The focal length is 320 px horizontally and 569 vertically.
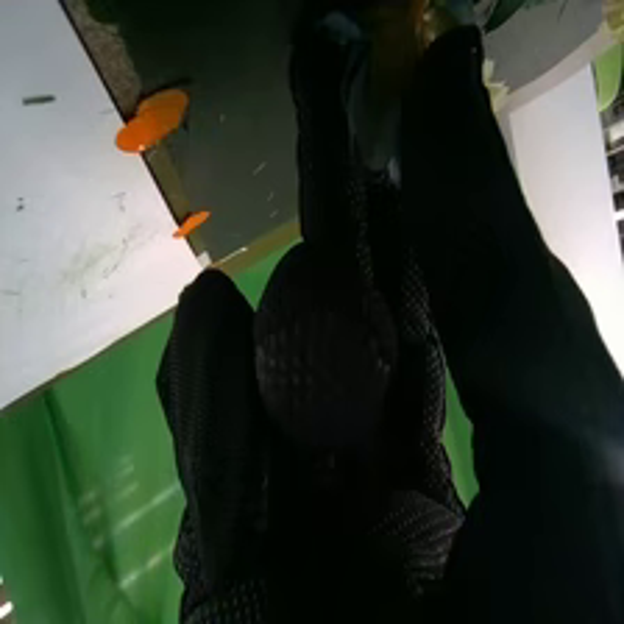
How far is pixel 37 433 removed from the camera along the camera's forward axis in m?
1.12

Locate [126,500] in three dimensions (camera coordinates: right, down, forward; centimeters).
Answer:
(-71.7, 40.8, 118.9)

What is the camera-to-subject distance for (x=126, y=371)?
118.5 cm

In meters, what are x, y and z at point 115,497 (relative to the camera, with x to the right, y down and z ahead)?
(-0.754, 0.399, 1.180)

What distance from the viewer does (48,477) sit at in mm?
1128

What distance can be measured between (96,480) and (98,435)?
93 mm

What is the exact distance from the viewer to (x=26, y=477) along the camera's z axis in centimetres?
110.3

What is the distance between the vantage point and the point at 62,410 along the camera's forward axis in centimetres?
114.4

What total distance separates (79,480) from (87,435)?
0.312ft

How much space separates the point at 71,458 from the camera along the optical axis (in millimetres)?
1149

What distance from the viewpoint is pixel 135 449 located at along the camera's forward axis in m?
1.20

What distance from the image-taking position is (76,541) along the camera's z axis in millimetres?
1145

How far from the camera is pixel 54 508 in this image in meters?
1.13

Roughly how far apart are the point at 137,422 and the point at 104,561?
0.31m

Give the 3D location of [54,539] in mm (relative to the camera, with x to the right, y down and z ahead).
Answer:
(-940, 465, 1125)
